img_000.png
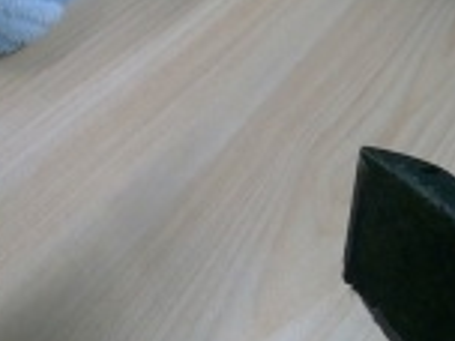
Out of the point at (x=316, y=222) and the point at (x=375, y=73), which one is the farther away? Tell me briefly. The point at (x=375, y=73) is farther.
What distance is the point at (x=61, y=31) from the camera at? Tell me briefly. 180 mm, roughly.
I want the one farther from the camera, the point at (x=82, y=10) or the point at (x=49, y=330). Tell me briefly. It would be the point at (x=82, y=10).
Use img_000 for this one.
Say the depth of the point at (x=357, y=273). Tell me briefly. Maybe 104 mm.
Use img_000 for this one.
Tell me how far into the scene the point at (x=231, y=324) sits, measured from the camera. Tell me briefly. 164 mm, roughly.
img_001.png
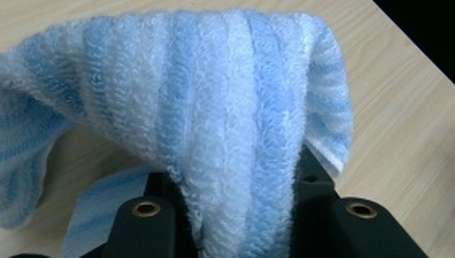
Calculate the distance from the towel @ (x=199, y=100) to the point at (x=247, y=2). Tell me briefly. The distance is about 297 mm.
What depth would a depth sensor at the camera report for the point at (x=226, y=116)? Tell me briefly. Estimated at 77 mm.
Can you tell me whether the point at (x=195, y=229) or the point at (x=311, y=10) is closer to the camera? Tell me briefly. The point at (x=195, y=229) is in front.
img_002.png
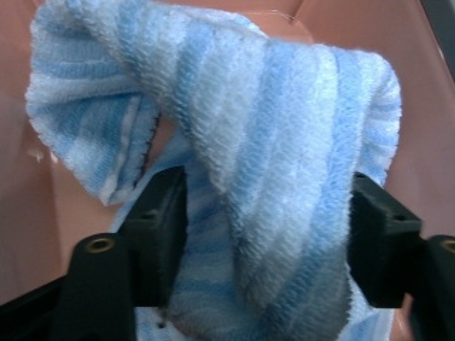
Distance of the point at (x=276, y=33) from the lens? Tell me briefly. Looks like 213 mm.
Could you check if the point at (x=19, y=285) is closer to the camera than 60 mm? No.
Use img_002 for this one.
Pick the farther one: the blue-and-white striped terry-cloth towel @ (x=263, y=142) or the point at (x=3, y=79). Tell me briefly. The point at (x=3, y=79) is further away.
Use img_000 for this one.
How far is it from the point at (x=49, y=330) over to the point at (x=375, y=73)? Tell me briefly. It's about 153 mm.
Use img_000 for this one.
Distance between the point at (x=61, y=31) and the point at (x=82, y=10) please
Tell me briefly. 12 mm or so.
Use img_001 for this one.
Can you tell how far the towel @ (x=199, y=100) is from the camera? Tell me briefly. Estimated at 78 mm.
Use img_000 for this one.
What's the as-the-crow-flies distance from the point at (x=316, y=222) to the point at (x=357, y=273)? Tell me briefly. Roughly 89 mm in a straight line.
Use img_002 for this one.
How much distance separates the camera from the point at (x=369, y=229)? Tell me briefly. Around 76 mm.
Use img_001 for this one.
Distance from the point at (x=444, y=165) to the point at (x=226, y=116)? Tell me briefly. Close to 336 mm.
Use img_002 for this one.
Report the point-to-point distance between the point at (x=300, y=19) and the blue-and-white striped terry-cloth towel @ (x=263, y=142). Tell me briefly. I get 179 mm.
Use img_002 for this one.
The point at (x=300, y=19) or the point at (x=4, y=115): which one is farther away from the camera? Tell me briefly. The point at (x=300, y=19) is further away.
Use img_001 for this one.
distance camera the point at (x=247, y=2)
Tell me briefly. It's roughly 349 mm from the lens.
